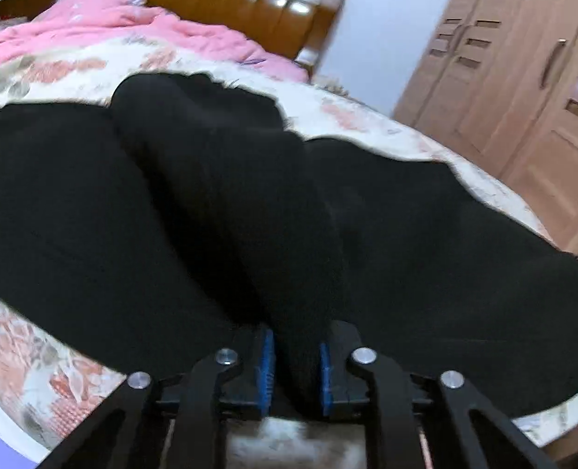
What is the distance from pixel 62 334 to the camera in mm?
94

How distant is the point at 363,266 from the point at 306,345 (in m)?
0.074

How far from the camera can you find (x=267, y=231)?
114 millimetres

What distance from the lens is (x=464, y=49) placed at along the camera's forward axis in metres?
1.012

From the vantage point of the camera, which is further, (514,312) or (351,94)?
(351,94)

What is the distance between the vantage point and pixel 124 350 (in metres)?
0.103

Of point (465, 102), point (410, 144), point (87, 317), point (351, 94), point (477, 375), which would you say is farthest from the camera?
point (351, 94)

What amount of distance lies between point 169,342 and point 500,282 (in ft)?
0.844

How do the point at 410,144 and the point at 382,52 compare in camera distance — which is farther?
the point at 382,52

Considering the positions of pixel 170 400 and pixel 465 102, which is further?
pixel 465 102

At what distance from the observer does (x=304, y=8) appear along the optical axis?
1.284m

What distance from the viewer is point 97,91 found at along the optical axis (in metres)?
0.240

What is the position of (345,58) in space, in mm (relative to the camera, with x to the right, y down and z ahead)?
(356, -1131, 1567)

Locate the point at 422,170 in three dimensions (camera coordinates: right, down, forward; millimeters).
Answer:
(139, -67, 272)

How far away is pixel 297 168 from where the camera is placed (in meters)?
0.126

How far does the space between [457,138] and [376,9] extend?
1.059m

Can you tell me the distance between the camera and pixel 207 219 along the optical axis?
125mm

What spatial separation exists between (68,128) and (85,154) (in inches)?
1.72

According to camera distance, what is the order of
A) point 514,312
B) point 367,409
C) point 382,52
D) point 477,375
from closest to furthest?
point 367,409 → point 477,375 → point 514,312 → point 382,52

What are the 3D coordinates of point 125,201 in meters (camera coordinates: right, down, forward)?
(-0.096, -0.019, 0.148)

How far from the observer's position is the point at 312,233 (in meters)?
0.117

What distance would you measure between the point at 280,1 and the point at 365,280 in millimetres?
1769

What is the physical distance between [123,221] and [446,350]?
0.200 metres
